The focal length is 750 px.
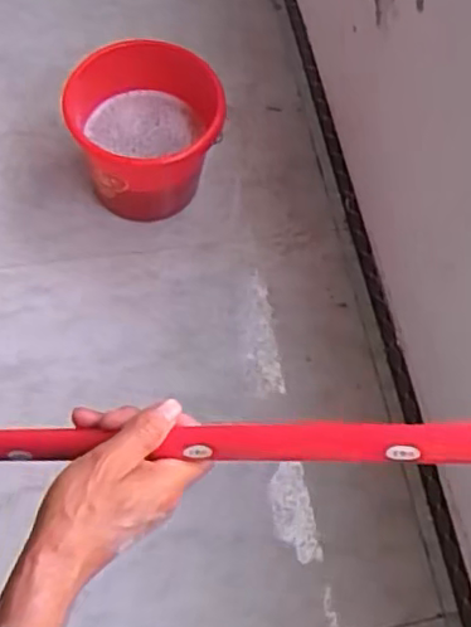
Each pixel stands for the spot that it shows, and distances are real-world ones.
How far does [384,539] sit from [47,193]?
3.300 ft

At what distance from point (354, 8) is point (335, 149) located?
12.87 inches

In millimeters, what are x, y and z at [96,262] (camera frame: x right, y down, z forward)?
(-292, -109, 1578)

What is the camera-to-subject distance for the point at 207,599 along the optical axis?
1.35 meters

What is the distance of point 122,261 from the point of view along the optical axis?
158.5 centimetres

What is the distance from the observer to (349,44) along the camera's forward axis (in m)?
1.55

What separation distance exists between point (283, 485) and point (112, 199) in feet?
2.24

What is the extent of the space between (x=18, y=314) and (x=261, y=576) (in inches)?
26.93

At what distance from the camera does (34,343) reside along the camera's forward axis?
1511 millimetres

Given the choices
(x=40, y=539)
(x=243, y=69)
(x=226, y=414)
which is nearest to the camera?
(x=40, y=539)

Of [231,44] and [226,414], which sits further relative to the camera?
[231,44]

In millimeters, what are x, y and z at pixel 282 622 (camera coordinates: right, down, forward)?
(84, 536, 1352)

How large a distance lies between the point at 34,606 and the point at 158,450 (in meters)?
0.11

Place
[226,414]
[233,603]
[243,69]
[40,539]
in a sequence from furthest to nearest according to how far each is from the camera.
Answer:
[243,69]
[226,414]
[233,603]
[40,539]

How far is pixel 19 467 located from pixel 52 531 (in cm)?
101.6

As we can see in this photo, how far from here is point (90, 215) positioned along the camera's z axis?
5.374ft

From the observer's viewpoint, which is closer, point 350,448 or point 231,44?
point 350,448

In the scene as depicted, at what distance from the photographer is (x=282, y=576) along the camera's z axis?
4.529 feet

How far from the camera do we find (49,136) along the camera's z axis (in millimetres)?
1696

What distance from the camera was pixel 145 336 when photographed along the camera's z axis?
1537mm

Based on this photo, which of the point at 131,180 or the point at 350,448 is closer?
the point at 350,448

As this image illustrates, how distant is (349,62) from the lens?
1.58 metres

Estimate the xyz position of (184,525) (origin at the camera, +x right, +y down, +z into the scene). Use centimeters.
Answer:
(-9.0, 37.8, 138.3)
